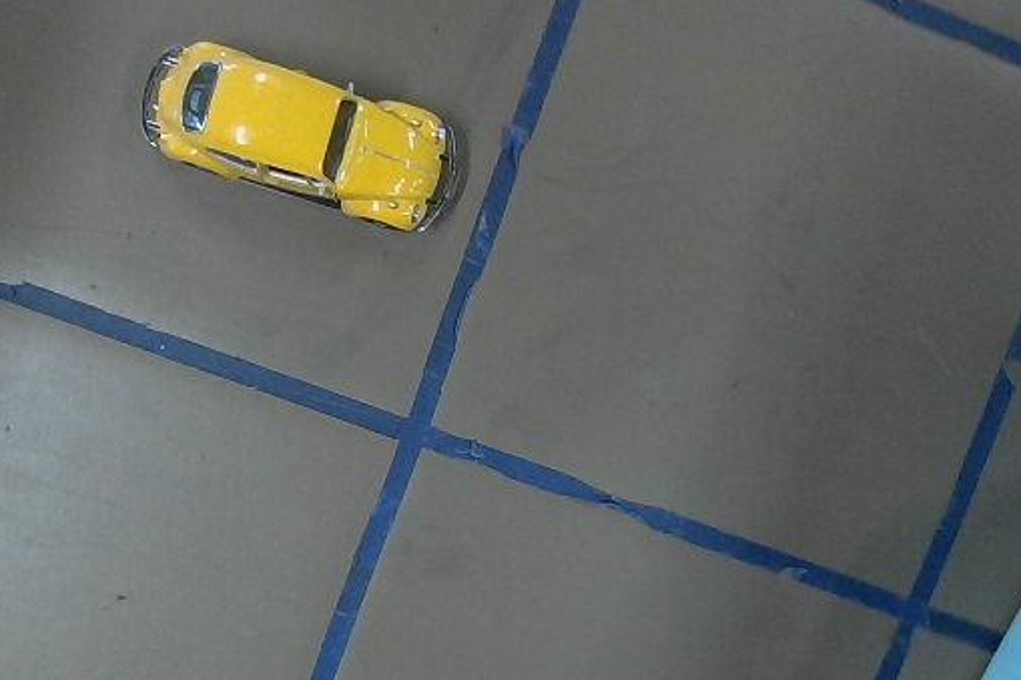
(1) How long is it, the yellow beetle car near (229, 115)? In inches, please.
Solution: My estimate is 5 in.
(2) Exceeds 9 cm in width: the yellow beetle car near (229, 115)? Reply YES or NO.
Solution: NO
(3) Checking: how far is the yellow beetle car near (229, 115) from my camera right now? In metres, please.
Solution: Around 0.35 m.
